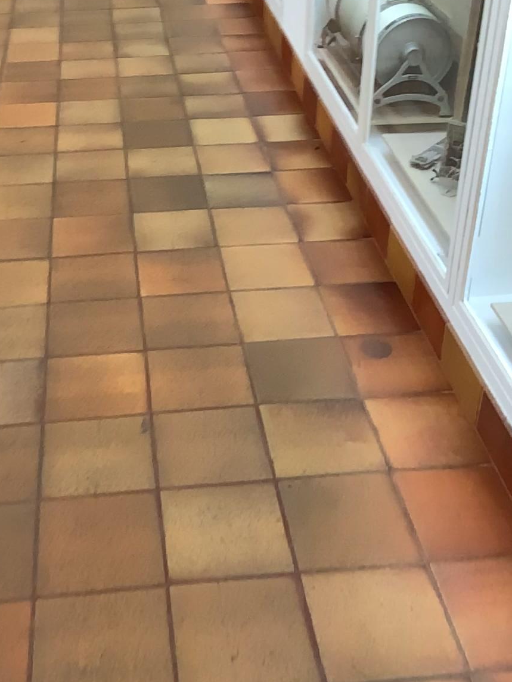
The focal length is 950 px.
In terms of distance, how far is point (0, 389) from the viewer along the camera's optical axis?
2.31 m

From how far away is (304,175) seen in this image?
3291mm

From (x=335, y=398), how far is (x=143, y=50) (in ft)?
8.34

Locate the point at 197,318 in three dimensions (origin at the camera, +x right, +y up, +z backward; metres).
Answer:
(-0.16, 0.06, -2.57)

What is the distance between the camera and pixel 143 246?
113 inches

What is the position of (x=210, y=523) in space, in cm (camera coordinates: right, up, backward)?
(-9, -37, -199)

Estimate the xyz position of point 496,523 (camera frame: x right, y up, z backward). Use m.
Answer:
(0.49, -0.37, -2.02)

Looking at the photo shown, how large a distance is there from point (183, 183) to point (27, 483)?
4.73 feet

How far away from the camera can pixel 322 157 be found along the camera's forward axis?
3417 millimetres

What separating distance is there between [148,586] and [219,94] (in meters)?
2.49

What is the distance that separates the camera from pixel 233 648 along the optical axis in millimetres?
1753

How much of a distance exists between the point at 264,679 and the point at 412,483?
579 mm

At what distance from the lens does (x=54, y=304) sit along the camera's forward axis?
8.54 ft

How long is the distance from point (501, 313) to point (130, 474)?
935mm

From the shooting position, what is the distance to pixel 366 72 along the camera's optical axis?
10.4 ft

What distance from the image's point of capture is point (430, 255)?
248 centimetres

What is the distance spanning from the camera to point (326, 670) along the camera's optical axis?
173 cm
